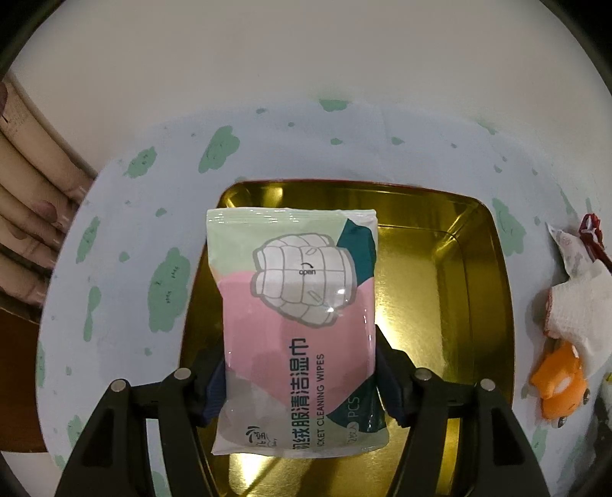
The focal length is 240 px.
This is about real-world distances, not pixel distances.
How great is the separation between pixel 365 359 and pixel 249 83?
0.29 m

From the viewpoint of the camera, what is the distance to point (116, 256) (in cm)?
17.4

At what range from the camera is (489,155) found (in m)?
0.17

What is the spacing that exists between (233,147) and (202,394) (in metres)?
0.21

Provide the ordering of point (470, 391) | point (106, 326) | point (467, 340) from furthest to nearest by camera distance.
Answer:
point (106, 326) → point (467, 340) → point (470, 391)

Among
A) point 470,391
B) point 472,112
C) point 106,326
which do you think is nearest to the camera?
point 470,391

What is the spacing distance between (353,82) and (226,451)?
31.5 centimetres

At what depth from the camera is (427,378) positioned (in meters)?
0.07

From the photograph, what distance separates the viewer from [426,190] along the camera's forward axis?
116mm

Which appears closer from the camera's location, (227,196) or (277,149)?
(227,196)

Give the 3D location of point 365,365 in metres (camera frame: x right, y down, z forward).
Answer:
(0.026, 0.042, 0.089)

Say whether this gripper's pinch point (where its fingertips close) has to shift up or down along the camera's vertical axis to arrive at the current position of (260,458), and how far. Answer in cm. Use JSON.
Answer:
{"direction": "down", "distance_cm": 8.8}

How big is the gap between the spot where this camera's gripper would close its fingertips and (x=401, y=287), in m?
0.07

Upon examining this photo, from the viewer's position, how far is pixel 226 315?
92 millimetres

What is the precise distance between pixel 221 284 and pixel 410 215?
0.12 metres

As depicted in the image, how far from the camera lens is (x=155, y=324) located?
0.486ft

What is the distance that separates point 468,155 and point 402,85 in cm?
10.1

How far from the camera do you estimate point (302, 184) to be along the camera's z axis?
12.6 centimetres

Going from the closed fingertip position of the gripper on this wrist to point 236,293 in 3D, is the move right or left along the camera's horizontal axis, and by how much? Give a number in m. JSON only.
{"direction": "left", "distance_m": 0.027}

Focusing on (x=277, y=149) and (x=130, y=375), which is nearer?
(x=130, y=375)

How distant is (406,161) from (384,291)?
0.392 feet

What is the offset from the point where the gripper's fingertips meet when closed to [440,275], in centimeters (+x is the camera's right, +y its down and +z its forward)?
(9.3, -2.7, 0.8)

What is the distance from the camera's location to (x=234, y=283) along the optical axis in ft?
0.31

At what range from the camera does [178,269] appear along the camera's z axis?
0.16 m

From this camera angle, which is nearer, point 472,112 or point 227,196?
point 227,196

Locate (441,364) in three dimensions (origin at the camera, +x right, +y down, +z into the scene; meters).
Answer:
(0.087, 0.064, 0.119)

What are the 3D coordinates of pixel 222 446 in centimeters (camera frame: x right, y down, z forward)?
(-3.6, 8.3, 7.9)
